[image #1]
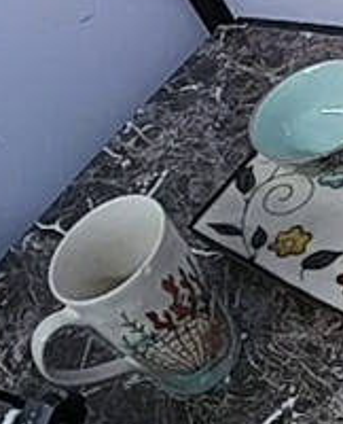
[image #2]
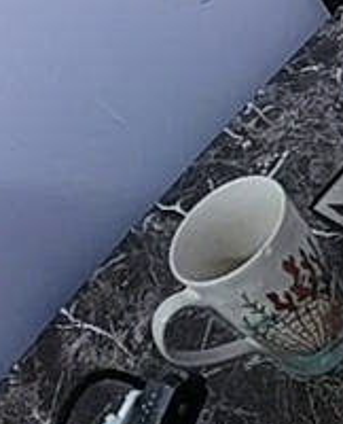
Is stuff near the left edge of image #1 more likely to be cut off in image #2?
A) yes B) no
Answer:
B
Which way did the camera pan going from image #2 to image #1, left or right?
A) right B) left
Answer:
A
